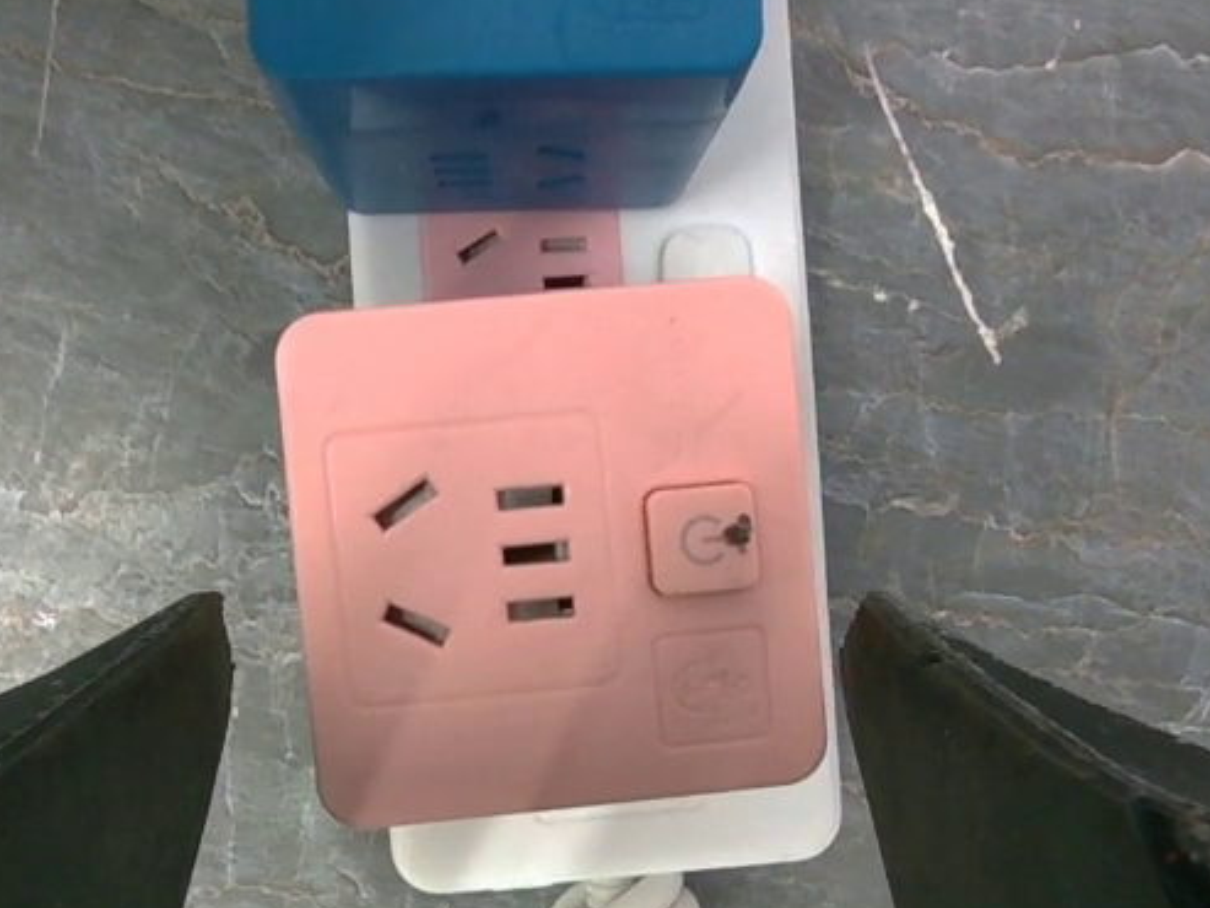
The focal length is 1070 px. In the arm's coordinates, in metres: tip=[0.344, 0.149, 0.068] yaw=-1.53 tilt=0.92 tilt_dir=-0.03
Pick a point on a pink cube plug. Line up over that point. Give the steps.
Pink cube plug: pixel (543, 553)
Going straight down, the gripper lands at: (535, 613)
Error right in the picture ≈ -0.002 m
Error up in the picture ≈ 0.010 m
Picture right, in the arm's axes = (cos(yaw), sin(yaw)) = (cos(-1.53), sin(-1.53)) = (0.041, -0.999)
Picture up, in the arm's axes = (-sin(yaw), cos(yaw)) = (0.999, 0.041)
Move = error right * picture right + error up * picture up = -0.002 * (0.041, -0.999) + 0.010 * (0.999, 0.041) = (0.010, 0.002) m
Goal = tip + move = (0.344, 0.149) + (0.010, 0.002) = (0.354, 0.151) m
Distance to move = sqrt(0.010^2 + 0.002^2) = 0.010 m
Lined up before moving (within 0.02 m)? 0.010 < 0.02, so yes
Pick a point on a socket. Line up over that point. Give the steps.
Socket: pixel (617, 847)
Going straight down, the gripper lands at: (535, 613)
Error right in the picture ≈ 0.015 m
Error up in the picture ≈ -0.042 m
Picture right, in the arm's axes = (cos(yaw), sin(yaw)) = (cos(-1.53), sin(-1.53)) = (0.041, -0.999)
Picture up, in the arm's axes = (-sin(yaw), cos(yaw)) = (0.999, 0.041)
Move = error right * picture right + error up * picture up = 0.015 * (0.041, -0.999) + (-0.042) * (0.999, 0.041) = (-0.041, -0.017) m
Goal = tip + move = (0.344, 0.149) + (-0.041, -0.017) = (0.303, 0.132) m
Distance to move = sqrt((-0.041)^2 + (-0.017)^2) = 0.044 m
Lined up before moving (within 0.02 m)? 0.044 >= 0.02, so no
